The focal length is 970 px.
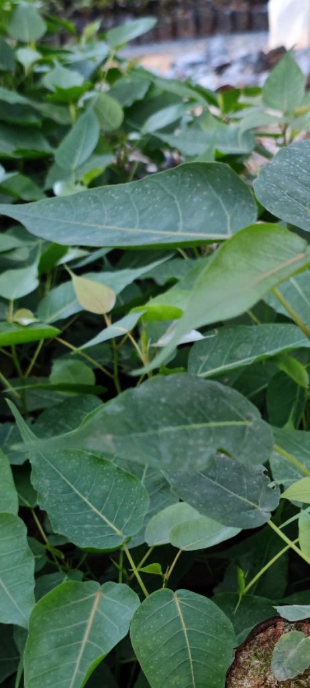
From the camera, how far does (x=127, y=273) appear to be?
103cm

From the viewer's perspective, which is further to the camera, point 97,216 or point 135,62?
point 135,62

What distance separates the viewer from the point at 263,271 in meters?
0.44

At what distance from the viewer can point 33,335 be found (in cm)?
97

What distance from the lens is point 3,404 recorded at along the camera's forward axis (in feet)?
3.92

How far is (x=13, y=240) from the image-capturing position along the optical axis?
1.28 metres

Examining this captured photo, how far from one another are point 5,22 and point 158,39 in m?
4.40

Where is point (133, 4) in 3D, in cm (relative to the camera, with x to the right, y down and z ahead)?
(-13, -217, 677)

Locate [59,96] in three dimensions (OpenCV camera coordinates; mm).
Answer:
(-146, -377, 1601)

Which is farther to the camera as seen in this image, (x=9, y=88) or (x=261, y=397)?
(x=9, y=88)

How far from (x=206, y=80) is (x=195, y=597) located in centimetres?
406

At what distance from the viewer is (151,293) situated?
119 cm

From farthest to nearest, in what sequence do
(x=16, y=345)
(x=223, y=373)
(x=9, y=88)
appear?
1. (x=9, y=88)
2. (x=16, y=345)
3. (x=223, y=373)

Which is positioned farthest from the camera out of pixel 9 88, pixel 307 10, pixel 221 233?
pixel 307 10

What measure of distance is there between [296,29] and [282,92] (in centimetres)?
324

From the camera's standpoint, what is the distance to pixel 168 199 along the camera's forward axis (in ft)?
1.99

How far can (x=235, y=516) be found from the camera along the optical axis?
20.8 inches

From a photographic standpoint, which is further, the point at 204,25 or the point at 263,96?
the point at 204,25

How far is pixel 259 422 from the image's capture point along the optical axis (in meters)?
0.49

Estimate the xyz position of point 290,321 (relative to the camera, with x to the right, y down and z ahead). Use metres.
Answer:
(0.13, -0.02, 0.95)

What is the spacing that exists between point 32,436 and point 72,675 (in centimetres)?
21

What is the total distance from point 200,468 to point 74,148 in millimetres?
984

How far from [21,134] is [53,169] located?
0.26 m
